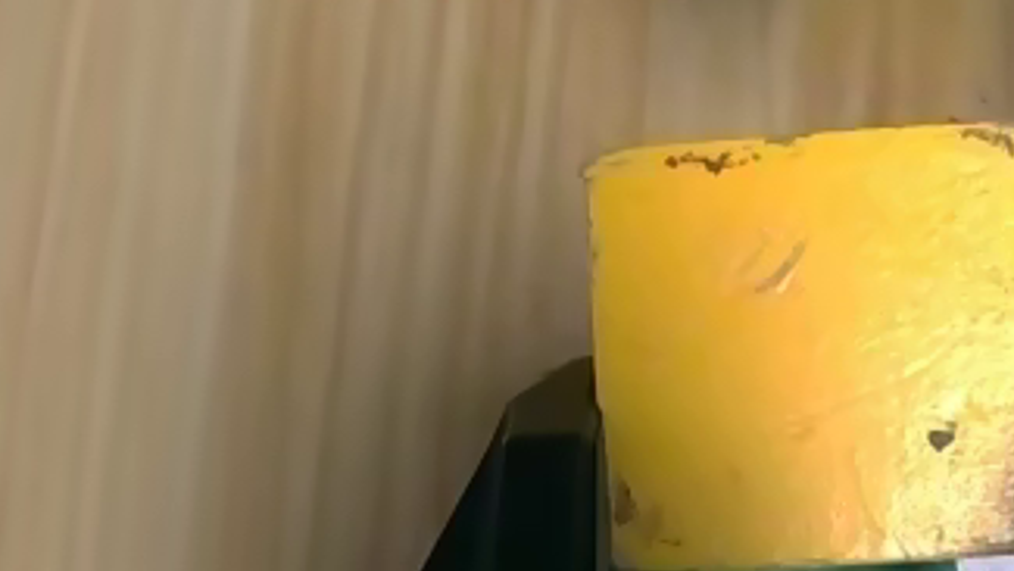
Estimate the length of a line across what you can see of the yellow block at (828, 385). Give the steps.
True size: about 3.8 cm
Edge pixels: (809, 138), (842, 564)
Size in the image = sqrt((842 - 809)^2 + (564 - 138)^2) = 427 px
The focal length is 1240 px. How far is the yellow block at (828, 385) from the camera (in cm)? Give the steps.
Depth = focal length * true size / size in the image = 1240 * 3.8 / 427 = 11.0 cm
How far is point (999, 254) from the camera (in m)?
0.110
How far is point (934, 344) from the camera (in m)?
0.109
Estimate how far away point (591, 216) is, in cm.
11.4
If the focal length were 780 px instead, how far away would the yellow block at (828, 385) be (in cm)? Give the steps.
Depth = focal length * true size / size in the image = 780 * 3.8 / 427 = 6.9 cm
